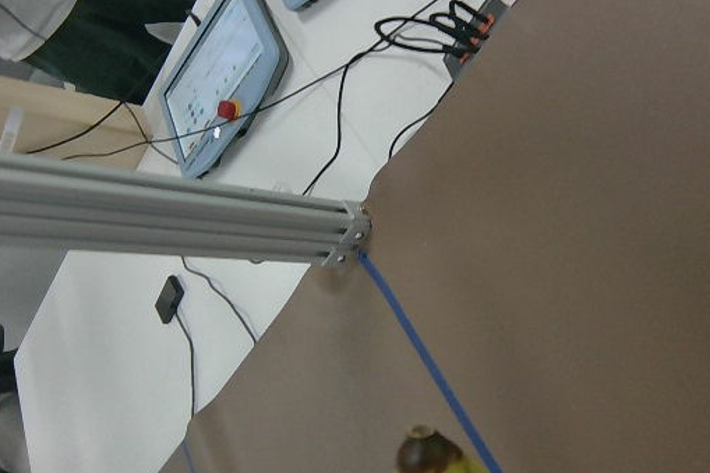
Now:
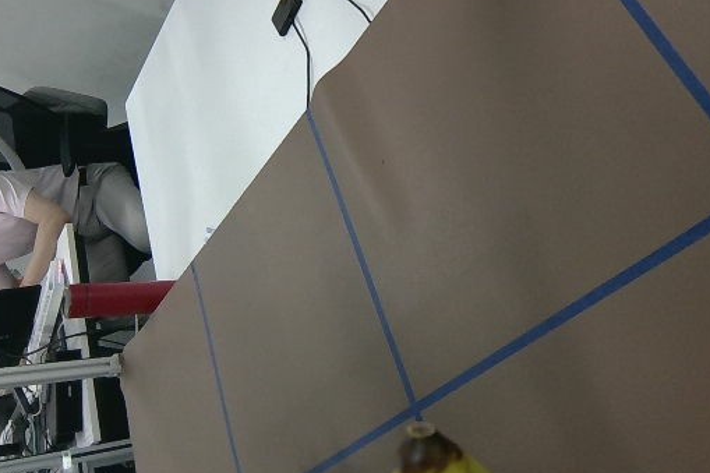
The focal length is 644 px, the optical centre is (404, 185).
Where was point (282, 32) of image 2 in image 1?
[165, 321]
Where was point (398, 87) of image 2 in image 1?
[265, 446]
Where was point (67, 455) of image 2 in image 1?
out of view
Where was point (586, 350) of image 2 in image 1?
out of view
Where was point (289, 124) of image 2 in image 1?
[176, 420]
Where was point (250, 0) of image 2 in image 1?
[135, 279]
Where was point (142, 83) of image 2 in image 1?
[31, 341]
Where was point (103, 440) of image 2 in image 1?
out of view
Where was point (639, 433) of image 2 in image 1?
out of view
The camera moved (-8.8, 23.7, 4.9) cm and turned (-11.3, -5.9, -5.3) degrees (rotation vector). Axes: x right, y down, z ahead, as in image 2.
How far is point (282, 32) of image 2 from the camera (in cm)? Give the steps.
In image 1: (165, 321)
Lens distortion: small
Corrected for the turn = (165, 321) rotated by (11.3, 5.9, 5.3) degrees = (236, 171)
Parallax in y = 171 - 32 = 139 px
Pixels from centre = 171 - 185 = -14 px
Depth = (focal length · move down - pixels from centre · move ahead) / parallax = (644 · 23.7 - (-14) · 4.9) / 139 = (15262.8 - (-68.6)) / 139 = 15331.4 / 139 = 110.3 cm
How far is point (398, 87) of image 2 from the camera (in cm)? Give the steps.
In image 1: (265, 446)
Lens distortion: small
Corrected for the turn = (265, 446) rotated by (11.3, 5.9, 5.3) degrees = (323, 295)
Parallax in y = 295 - 87 = 208 px
Pixels from centre = 295 - 185 = 110 px
Depth = (focal length · move down - pixels from centre · move ahead) / parallax = (644 · 23.7 - 110 · 4.9) / 208 = (15262.8 - 539) / 208 = 14723.8 / 208 = 70.8 cm
